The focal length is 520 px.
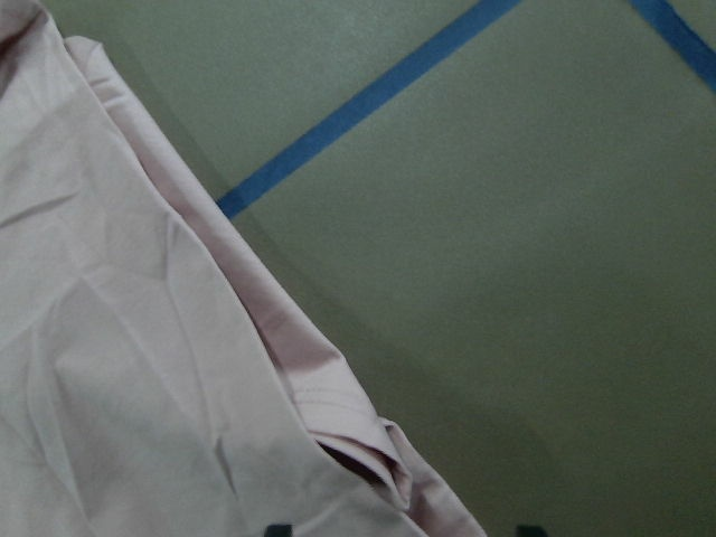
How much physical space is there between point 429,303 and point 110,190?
5.41 inches

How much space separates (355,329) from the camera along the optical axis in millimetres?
192

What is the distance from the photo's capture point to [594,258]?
0.179 m

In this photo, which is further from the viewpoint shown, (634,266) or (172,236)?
(172,236)

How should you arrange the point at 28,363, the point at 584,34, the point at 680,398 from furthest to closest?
the point at 28,363
the point at 584,34
the point at 680,398

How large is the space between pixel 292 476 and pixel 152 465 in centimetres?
5.7

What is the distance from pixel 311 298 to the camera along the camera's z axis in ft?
0.644

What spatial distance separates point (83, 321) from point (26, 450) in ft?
0.188

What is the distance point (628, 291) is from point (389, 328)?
0.082 metres

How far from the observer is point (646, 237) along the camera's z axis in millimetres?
176

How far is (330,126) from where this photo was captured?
20.3cm

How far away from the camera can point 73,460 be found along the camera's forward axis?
0.678ft

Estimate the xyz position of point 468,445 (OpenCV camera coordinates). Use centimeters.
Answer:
(3.8, 6.2, 17.9)

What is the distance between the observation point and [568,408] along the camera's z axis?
0.174m

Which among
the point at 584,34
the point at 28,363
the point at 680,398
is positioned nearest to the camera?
the point at 680,398

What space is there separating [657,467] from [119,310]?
0.204 metres

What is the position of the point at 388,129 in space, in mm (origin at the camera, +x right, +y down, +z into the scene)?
(11, -53, 199)

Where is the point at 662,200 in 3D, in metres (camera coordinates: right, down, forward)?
(0.104, -0.023, 0.177)

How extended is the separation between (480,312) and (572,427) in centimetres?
4.8

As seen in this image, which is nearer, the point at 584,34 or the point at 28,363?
the point at 584,34

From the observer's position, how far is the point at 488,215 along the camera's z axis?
18.7 centimetres

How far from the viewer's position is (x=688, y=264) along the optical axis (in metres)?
0.173
